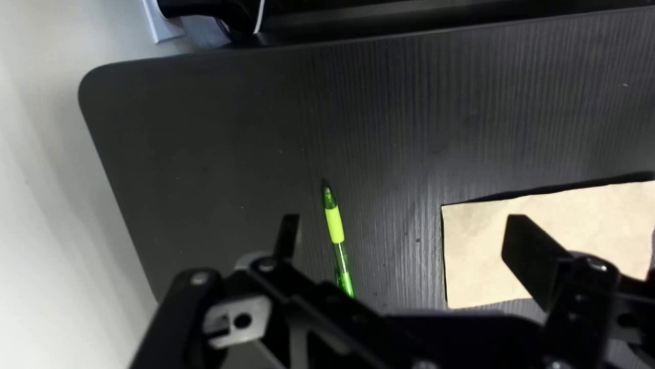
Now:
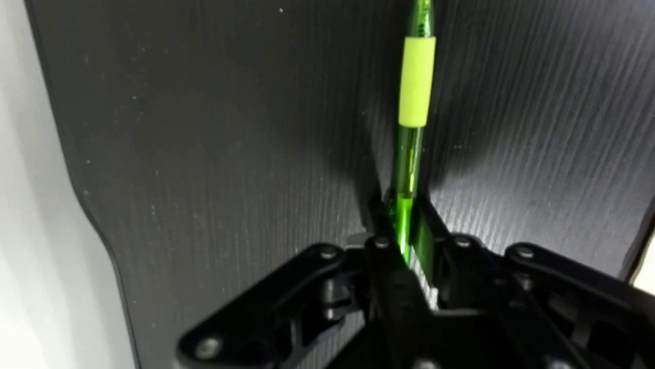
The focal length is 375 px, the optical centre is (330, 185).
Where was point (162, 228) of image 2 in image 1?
hidden
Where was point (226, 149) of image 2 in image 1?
[226, 264]
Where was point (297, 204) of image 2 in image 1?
hidden
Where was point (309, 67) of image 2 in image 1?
[257, 224]
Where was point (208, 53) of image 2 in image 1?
[209, 226]
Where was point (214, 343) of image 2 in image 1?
on the gripper
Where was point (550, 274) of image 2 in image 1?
on the gripper
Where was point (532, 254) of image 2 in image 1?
on the gripper
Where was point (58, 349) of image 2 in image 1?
out of view
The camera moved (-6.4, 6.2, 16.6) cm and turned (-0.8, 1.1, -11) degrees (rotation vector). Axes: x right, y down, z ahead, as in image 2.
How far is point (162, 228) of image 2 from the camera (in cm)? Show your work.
In image 1: hidden, so can't triangulate
Depth ≈ 19.3 cm
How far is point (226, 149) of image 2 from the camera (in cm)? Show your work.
In image 1: (226, 264)
Lens distortion: small
Corrected for the turn = (226, 264) rotated by (0.8, -1.1, 11) degrees = (206, 237)
Shift in y = 237 - 149 = 88 px
Pixels from centre = 237 - 185 = 52 px
Depth = (focal length * move down - pixels from centre * move ahead) / shift = (375 * 6.2 - 52 * 16.6) / 88 = (2325 - 863.2) / 88 = 1461.8 / 88 = 16.6 cm
